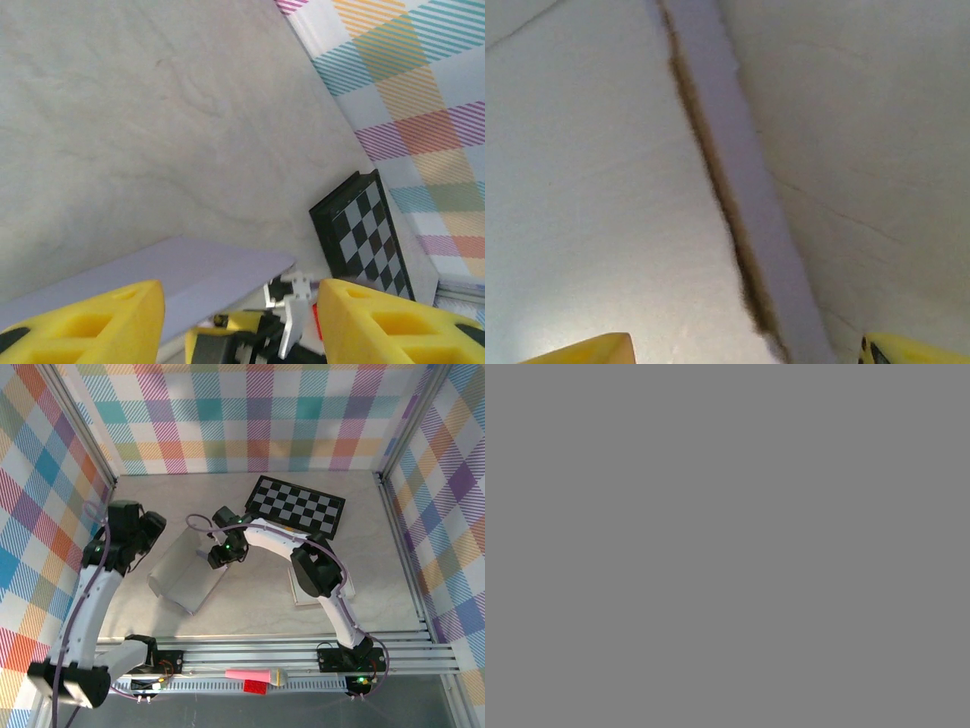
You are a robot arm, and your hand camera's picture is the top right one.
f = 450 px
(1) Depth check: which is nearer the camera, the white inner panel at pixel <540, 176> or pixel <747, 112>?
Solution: pixel <747, 112>
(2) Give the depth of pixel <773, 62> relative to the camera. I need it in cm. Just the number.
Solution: 10.9
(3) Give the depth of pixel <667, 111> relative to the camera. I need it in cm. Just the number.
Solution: 12.4
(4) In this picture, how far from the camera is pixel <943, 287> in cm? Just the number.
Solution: 10.2
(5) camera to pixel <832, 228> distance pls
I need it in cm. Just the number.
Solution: 11.0
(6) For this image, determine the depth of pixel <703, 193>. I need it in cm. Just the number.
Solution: 12.4
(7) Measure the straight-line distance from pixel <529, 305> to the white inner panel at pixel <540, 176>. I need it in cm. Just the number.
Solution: 5.2
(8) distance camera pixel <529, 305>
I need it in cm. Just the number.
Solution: 16.6
